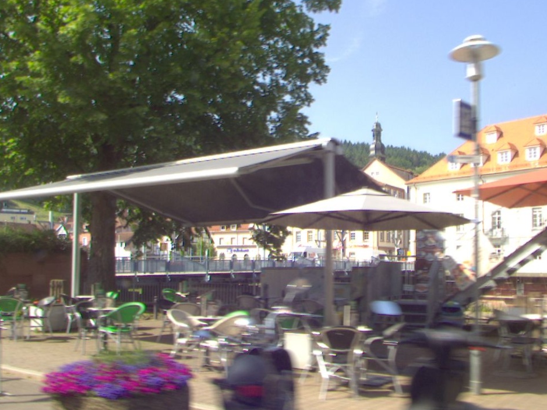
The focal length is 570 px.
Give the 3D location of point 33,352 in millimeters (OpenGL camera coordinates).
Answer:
(-3874, -2298, -9324)

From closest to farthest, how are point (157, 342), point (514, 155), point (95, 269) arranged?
point (157, 342), point (95, 269), point (514, 155)

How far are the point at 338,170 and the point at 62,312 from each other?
6867 millimetres

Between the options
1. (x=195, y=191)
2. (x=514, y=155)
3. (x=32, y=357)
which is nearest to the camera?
(x=32, y=357)

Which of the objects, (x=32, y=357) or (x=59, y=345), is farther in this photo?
(x=59, y=345)

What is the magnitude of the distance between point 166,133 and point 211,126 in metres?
2.01

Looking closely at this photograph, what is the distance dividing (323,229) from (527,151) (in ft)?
192

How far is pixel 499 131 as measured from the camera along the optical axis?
67.7m

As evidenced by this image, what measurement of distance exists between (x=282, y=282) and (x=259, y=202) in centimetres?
218

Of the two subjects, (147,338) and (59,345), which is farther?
(147,338)

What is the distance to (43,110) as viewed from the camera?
1189cm

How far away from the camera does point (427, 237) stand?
1312 centimetres

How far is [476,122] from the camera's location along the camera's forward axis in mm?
6880

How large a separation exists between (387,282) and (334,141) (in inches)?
167

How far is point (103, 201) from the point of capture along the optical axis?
648 inches

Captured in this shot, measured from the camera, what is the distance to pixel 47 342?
414 inches

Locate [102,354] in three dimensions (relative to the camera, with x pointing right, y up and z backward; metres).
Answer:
(-2.74, -2.32, -9.21)

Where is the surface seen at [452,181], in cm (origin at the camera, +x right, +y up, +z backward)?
(2104, 264, -6629)

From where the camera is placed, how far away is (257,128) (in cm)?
1453

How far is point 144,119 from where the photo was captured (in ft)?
43.4

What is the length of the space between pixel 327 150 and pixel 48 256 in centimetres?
1195

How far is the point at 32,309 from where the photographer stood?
12.5m
